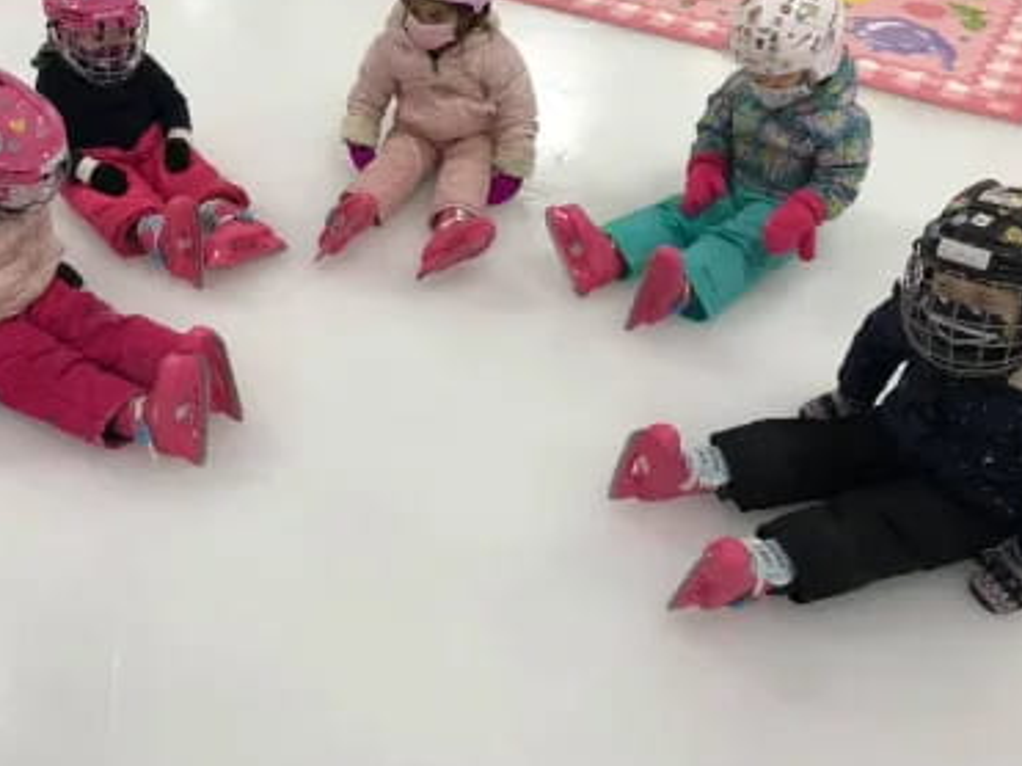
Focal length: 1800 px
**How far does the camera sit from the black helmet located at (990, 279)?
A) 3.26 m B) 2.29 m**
B) 2.29 m

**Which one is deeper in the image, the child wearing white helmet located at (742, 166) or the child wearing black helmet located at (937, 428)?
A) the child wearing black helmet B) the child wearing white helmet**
B) the child wearing white helmet

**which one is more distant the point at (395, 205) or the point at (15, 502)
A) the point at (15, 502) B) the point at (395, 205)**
B) the point at (395, 205)

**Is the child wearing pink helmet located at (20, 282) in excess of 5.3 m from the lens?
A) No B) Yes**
A) No

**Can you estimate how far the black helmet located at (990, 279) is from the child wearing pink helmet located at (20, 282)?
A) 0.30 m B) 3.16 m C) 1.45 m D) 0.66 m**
C) 1.45 m

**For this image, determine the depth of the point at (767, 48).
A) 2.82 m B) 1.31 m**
A) 2.82 m

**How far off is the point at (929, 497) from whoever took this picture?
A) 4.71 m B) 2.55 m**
B) 2.55 m

